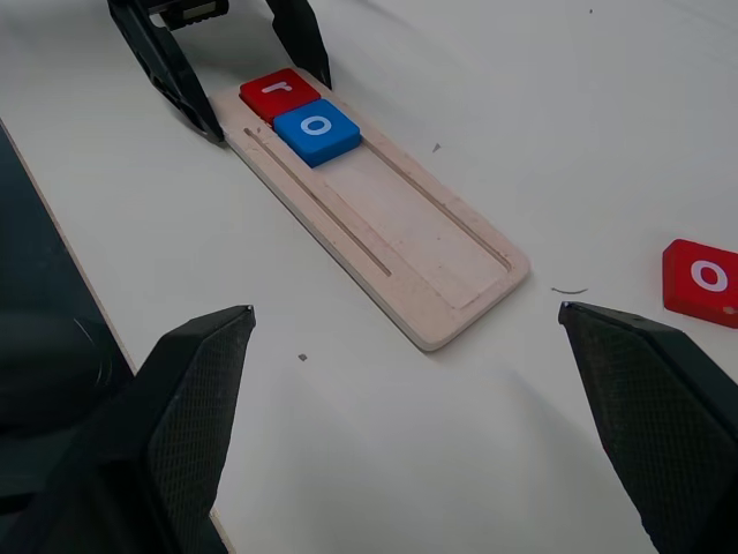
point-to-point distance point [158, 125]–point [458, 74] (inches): 6.3
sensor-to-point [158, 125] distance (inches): 8.7
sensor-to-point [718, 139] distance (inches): 9.1
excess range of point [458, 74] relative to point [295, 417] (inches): 3.8
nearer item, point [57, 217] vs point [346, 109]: point [57, 217]
